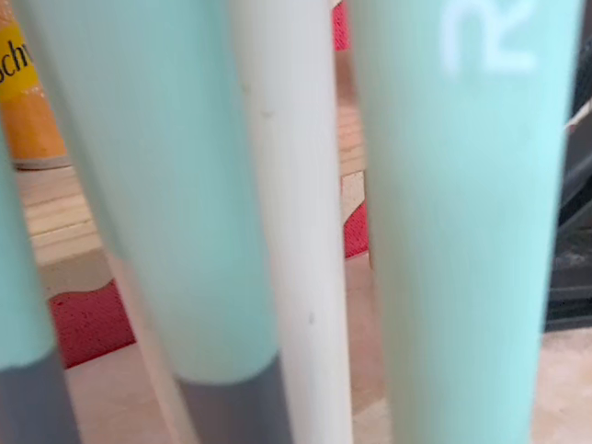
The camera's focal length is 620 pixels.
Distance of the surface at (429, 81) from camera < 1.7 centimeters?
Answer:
No.
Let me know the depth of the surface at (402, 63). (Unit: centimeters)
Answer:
About 4.0 centimeters.
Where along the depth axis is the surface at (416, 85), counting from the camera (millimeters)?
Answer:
About 40 millimeters.
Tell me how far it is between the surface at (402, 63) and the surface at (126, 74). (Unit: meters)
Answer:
About 0.022 meters.
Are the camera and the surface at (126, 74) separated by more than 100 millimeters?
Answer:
No.
